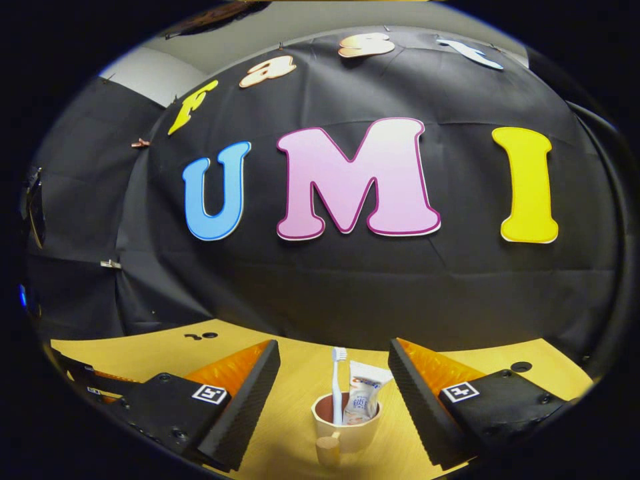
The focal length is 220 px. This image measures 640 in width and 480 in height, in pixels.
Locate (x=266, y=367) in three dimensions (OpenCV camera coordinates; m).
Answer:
(-0.033, 0.085, 0.104)

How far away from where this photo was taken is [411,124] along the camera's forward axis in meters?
0.392

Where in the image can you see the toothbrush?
(337, 399)

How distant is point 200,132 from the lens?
2.022 feet

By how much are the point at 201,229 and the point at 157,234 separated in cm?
34.7

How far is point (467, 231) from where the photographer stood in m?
0.363

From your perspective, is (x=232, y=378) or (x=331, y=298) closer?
(x=232, y=378)

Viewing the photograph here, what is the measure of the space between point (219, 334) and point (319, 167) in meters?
0.635

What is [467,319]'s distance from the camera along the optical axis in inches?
14.18

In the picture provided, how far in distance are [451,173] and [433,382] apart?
44.4cm

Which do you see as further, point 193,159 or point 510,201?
point 193,159

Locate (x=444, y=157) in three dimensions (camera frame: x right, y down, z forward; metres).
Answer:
(0.265, -0.207, 0.374)

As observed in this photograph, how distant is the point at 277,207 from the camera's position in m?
0.517

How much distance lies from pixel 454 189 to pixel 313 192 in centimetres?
31.2

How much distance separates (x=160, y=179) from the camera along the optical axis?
2.345 ft

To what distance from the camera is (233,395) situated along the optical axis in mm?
66

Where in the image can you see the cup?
[347, 432]

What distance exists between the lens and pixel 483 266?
34.7 cm
